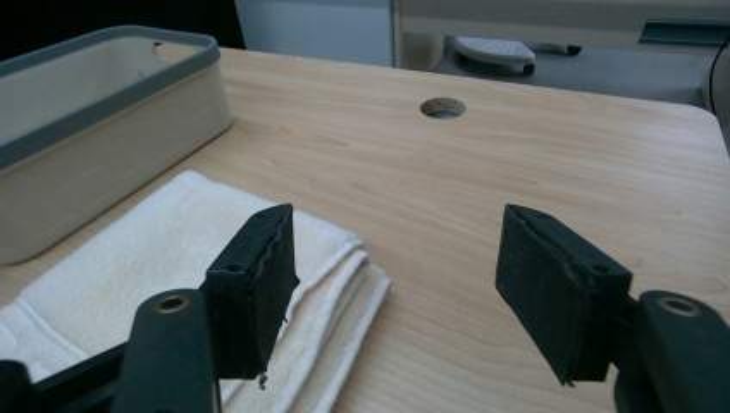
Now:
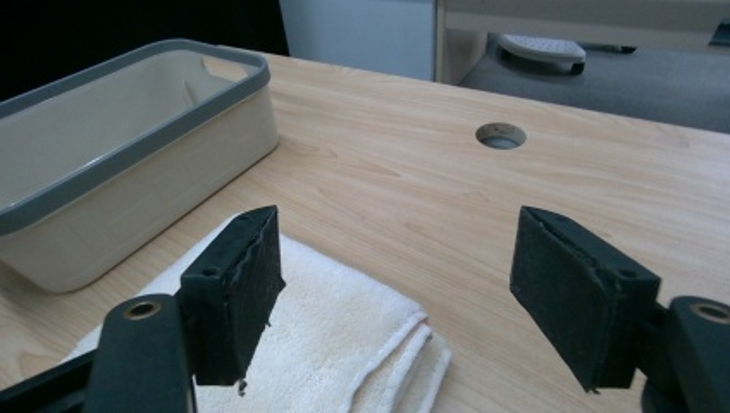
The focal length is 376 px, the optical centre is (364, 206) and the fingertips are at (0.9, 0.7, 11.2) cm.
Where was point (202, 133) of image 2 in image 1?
[151, 106]
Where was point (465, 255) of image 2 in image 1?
[408, 206]
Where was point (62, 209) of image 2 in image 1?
[4, 172]
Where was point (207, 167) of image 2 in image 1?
[159, 141]
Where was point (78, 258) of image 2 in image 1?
[23, 228]
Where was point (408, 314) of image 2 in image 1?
[345, 242]
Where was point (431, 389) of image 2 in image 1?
[369, 311]
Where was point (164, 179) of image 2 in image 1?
[113, 150]
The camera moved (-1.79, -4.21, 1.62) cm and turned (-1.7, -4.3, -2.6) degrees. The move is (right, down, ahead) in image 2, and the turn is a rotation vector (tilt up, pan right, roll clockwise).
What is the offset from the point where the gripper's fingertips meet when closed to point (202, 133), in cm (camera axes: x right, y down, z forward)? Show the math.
Match in image 1: (151, 106)
Lens distortion: small
Corrected for the turn = (151, 106) rotated by (1.7, 4.3, 2.6) degrees = (190, 89)
Disparity in y = 89 - 133 = -44 px
Pixels from centre = 89 - 206 = -117 px
Depth = (focal length × move down - pixels from centre × move ahead) / disparity = (376 × (-4.21) - (-117) × 1.62) / (-44) = (-1582.96 - (-189.54)) / (-44) = -1393.42 / (-44) = 31.7 cm
Right of the camera = (x - centre x) × depth / focal length = (202 - 364) × 31.7 / 376 = -13.7 cm
Down from the camera = (y - centre y) × depth / focal length = (133 - 206) × 31.7 / 376 = -6.2 cm
Offset = (right, down, depth) - fingertips = (-13.7, -6.2, 31.7) - (0.9, 0.7, 11.2) = (-14.6, -6.9, 20.5) cm
Is that point where the fingertips would close? no
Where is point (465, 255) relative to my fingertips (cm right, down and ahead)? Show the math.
Match in image 1: (408, 206)
Lens distortion: small
Corrected for the turn = (408, 206) rotated by (1.7, 4.3, 2.6) degrees = (437, 197)
Disparity in y = 197 - 255 = -58 px
Pixels from centre = 197 - 206 = -9 px
Depth = (focal length × move down - pixels from centre × move ahead) / disparity = (376 × (-4.21) - (-9) × 1.62) / (-58) = (-1582.96 - (-14.58)) / (-58) = -1568.38 / (-58) = 27.0 cm
Right of the camera = (x - centre x) × depth / focal length = (465 - 364) × 27.0 / 376 = 7.3 cm
Down from the camera = (y - centre y) × depth / focal length = (255 - 206) × 27.0 / 376 = 3.5 cm
Offset = (right, down, depth) - fingertips = (7.3, 3.5, 27.0) - (0.9, 0.7, 11.2) = (6.4, 2.8, 15.8) cm
Is that point where the fingertips would close? no
